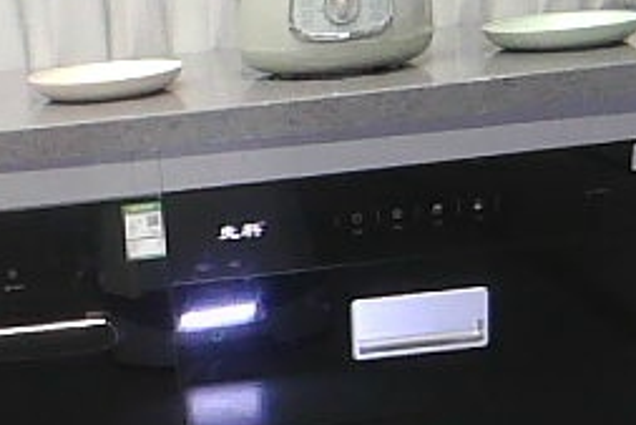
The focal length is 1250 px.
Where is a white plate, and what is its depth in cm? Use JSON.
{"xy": [111, 79], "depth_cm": 147.7}
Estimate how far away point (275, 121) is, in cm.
138.1
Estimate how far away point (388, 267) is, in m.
1.461
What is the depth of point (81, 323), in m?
1.438
